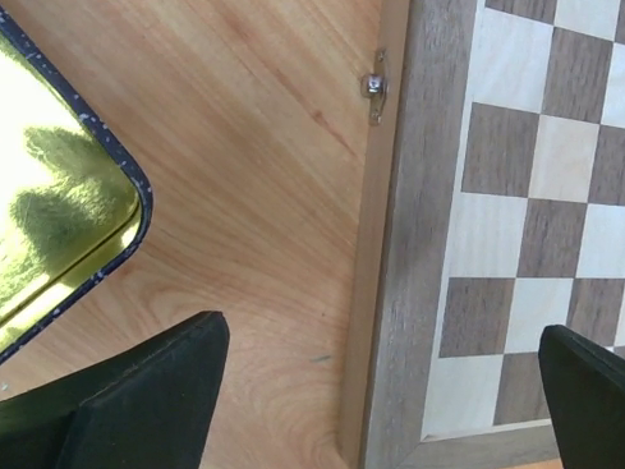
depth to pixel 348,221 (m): 0.21
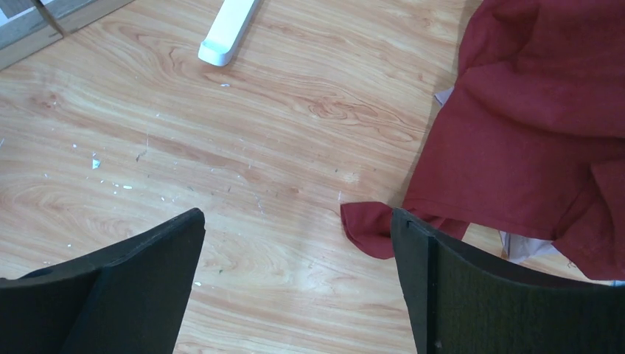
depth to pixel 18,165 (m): 0.32
